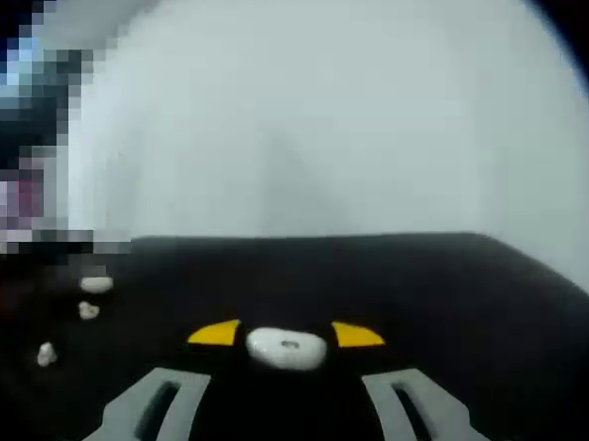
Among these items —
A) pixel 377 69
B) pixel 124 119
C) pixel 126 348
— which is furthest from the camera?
pixel 124 119

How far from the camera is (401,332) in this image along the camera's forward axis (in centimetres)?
14.3

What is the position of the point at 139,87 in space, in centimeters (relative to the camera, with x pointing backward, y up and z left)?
(-65.3, 66.1, 74.1)

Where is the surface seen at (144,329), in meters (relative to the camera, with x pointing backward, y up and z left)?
(-0.148, -0.107, 0.148)

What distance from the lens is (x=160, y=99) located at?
0.633 m

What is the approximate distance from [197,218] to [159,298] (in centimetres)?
48.5

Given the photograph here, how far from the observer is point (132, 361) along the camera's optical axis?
10.3cm

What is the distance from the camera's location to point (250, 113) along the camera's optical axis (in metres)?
0.563

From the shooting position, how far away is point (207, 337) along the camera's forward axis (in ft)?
0.274

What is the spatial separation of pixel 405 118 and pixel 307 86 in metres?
0.283

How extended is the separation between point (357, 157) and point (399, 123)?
0.158 m

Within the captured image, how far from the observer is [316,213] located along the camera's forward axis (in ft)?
1.856

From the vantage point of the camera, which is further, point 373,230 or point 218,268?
point 373,230

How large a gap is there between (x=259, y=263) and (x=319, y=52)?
2.018 ft

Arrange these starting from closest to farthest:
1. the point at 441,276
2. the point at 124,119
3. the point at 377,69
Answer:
the point at 441,276 → the point at 377,69 → the point at 124,119

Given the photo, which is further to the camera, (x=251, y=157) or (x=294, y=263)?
(x=251, y=157)

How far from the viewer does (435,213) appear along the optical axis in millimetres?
482

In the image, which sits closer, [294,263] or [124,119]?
[294,263]

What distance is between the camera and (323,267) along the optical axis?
0.317 m

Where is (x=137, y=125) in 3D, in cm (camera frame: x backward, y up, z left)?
(-67.9, 44.1, 70.1)

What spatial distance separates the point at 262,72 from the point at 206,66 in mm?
245

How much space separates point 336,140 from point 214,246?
423mm

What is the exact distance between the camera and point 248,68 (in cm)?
53.9
